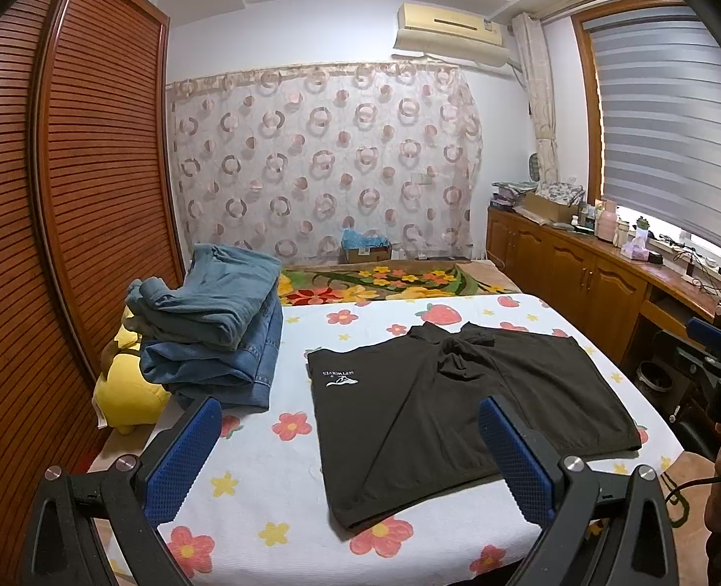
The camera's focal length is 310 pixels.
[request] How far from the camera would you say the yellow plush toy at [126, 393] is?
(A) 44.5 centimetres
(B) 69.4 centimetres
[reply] A
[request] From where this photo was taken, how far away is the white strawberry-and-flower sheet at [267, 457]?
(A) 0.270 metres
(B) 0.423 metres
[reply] A
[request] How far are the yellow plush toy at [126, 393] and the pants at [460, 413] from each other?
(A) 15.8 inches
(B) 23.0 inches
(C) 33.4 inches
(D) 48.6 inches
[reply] B
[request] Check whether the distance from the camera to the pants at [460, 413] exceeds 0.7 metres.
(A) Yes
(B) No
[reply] B
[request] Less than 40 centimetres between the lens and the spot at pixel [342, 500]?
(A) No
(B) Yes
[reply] B
